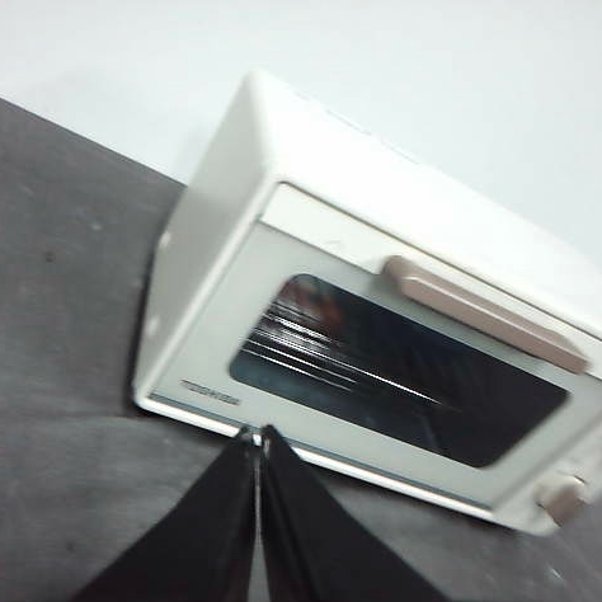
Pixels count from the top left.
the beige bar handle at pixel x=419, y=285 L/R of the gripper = Right.
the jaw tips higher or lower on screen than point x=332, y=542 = Higher.
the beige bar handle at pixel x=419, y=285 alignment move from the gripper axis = Right 80 mm / down 21 mm.
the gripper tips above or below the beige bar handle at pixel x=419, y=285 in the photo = Below.
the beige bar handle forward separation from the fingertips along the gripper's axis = 170 mm.
